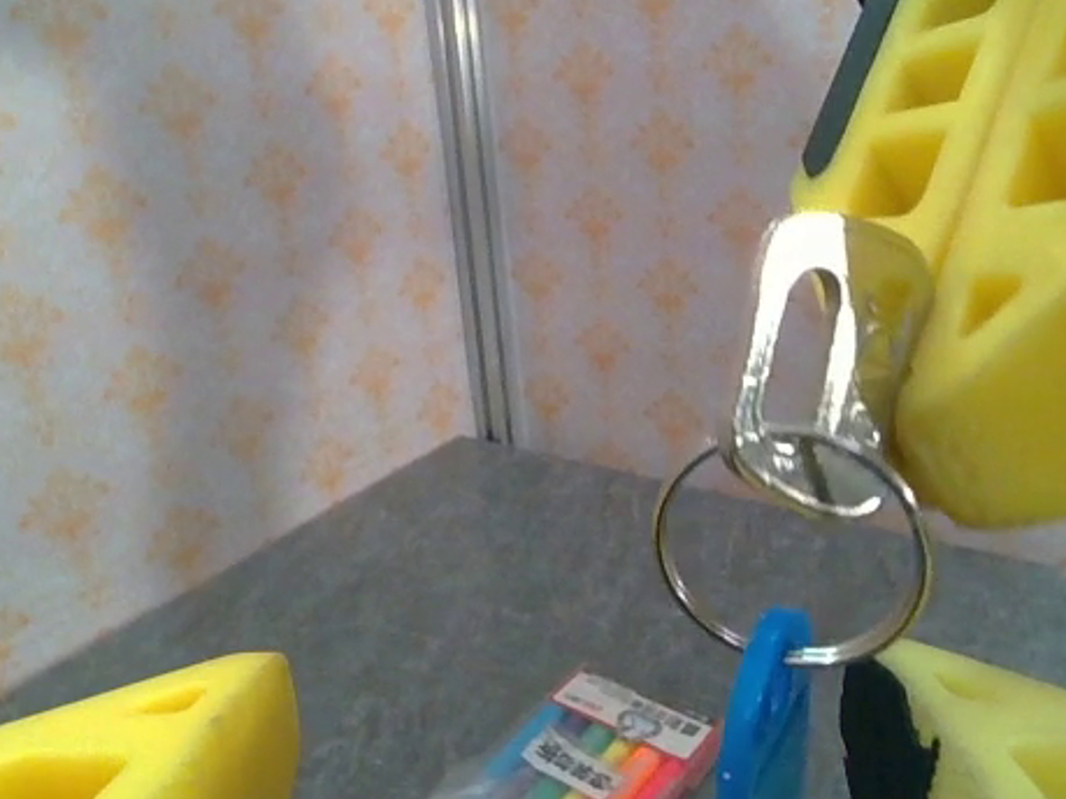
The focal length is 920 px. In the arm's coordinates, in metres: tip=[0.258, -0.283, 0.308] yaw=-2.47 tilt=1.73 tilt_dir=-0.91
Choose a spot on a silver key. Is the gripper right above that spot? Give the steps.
Silver key: pixel (832, 372)
Going straight down, the gripper lands: below the image
Gap right in the image ~ 0.023 m
Gap up in the image ~ -0.008 m, ignoring height (the point only appears above the landing spot because of the viewpoint)
Image right, in the arm's axes = (cos(yaw), sin(yaw)) = (cos(-2.47), sin(-2.47)) = (-0.783, -0.622)
Image up, in the arm's axes = (-sin(yaw), cos(yaw)) = (0.622, -0.783)
Move = gap right * image right + gap up * image up = 0.023 * (-0.783, -0.622) + (-0.008) * (0.622, -0.783) = (-0.023, -0.008) m
Target = tip + move = (0.258, -0.283) + (-0.023, -0.008) = (0.235, -0.291) m
Distance to move = sqrt((-0.023)**2 + (-0.008)**2) = 0.024 m
Lined up (within 0.02 m)? 0.024 >= 0.02, so no
